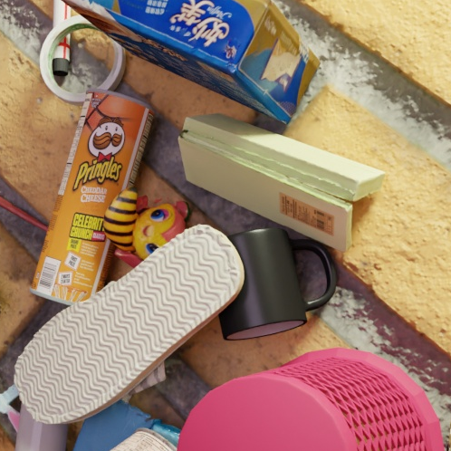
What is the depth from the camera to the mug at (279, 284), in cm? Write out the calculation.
Edge pixels: (224, 337), (325, 247)
Physical size parallel to the image plane: about 12.6 cm
Apparent size = sqrt((325 - 224)^2 + (337 - 247)^2) = 135 px
Focal length: about 830 px
Distance = focal length * physical size / apparent size = 830 * 12.6 / 135 = 77.5 cm
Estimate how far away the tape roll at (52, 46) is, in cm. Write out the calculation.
Edge pixels: (46, 36), (114, 88)
Physical size parallel to the image plane: about 9.3 cm
Apparent size = sqrt((114 - 46)^2 + (88 - 36)^2) = 86 px
Distance = focal length * physical size / apparent size = 830 * 9.3 / 86 = 89.8 cm
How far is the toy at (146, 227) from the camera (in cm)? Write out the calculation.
Edge pixels: (114, 254), (185, 202)
Physical size parallel to the image plane: about 8.8 cm
Apparent size = sqrt((185 - 114)^2 + (254 - 202)^2) = 88 px
Distance = focal length * physical size / apparent size = 830 * 8.8 / 88 = 83.0 cm
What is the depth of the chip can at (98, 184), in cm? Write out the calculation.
Edge pixels: (123, 94), (63, 303)
Physical size parallel to the image plane: about 22.6 cm
Apparent size = sqrt((123 - 63)^2 + (303 - 94)^2) = 217 px
Distance = focal length * physical size / apparent size = 830 * 22.6 / 217 = 86.4 cm
